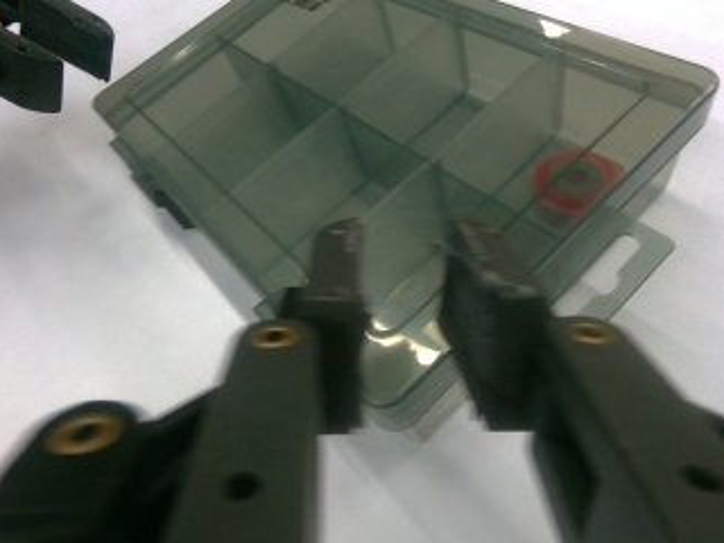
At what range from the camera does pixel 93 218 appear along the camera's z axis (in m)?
0.252

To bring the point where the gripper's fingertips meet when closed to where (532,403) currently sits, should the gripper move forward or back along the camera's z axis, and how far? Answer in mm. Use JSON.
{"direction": "back", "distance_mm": 32}

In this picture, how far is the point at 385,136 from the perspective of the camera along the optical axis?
167mm

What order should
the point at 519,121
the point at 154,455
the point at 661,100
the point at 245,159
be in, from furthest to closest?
the point at 245,159
the point at 519,121
the point at 661,100
the point at 154,455

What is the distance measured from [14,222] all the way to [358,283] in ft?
0.875

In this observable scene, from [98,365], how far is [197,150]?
3.84 inches

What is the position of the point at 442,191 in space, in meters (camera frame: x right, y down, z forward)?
(0.027, -0.027, 0.164)

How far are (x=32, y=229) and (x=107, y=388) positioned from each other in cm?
12.2

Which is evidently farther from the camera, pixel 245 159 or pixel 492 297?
pixel 245 159

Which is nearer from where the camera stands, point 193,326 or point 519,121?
point 519,121

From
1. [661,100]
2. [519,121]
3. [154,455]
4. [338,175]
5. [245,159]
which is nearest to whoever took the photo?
[154,455]

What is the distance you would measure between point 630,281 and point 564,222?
2.2 centimetres

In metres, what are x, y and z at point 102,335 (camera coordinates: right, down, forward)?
(-0.110, 0.028, 0.210)

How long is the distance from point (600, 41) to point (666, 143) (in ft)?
0.166

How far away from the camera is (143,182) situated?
8.06 inches

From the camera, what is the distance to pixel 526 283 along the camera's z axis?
81mm

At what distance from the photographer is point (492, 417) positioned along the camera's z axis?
0.274 feet

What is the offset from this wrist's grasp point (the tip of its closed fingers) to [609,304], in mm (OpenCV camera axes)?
(53, 2, 11)

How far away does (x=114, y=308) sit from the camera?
0.708ft

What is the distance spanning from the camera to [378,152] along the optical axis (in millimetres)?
181

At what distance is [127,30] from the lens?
1.156 feet

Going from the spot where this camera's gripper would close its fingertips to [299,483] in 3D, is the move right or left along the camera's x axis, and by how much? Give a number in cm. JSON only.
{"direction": "left", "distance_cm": 1.7}

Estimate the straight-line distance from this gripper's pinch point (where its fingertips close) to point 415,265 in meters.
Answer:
0.071

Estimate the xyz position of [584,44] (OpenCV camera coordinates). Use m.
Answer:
(0.075, -0.077, 0.164)

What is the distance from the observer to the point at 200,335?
195 millimetres

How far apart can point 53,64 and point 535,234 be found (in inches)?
6.98

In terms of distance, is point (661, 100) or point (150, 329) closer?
point (661, 100)
